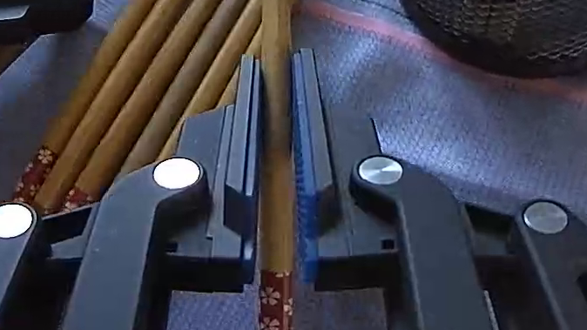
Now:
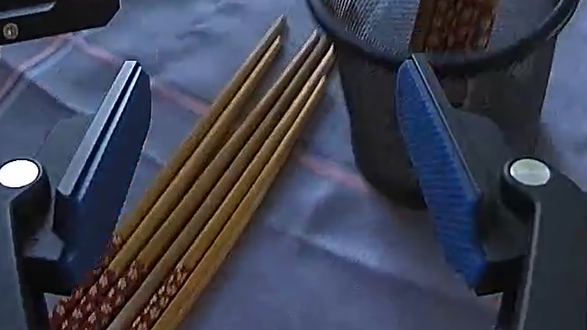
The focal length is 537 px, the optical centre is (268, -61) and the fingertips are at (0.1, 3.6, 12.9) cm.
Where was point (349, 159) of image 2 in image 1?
[393, 3]
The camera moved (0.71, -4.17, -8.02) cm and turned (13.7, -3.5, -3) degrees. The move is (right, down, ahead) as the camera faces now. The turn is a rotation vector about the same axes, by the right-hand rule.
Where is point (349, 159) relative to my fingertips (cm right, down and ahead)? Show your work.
Same point in image 1: (393, 3)
Lens distortion: large, but it has little effect on this depth
Without the rotation = (393, 3) rotated by (-13.7, 3.5, 3) degrees = (430, 150)
Parallax in x = 430 - 349 = 81 px
Pixels from centre = 430 - 268 = 162 px
Depth = (focal length × move right - pixels from centre × move ahead) / parallax = (537 × 0.71 - 162 × (-8.02)) / 81 = (381.27 - (-1299.24)) / 81 = 1680.51 / 81 = 20.7 cm
Right of the camera ≈ 3.3 cm
Down from the camera ≈ 9.1 cm
From the fingertips = (right, down, depth) - fingertips = (3.3, 9.1, 20.7) - (0.1, 3.6, 12.9) = (3.2, 5.5, 7.8) cm
Between the fingers? no
